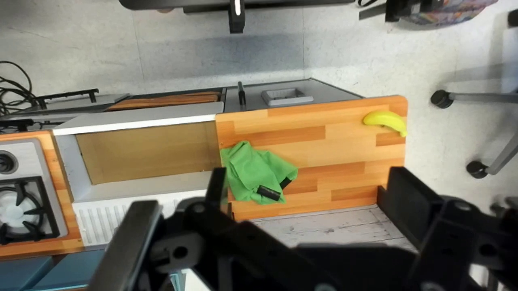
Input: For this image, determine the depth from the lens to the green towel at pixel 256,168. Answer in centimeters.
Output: about 58.6 cm
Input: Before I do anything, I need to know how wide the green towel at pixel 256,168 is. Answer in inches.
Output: about 5.2 in
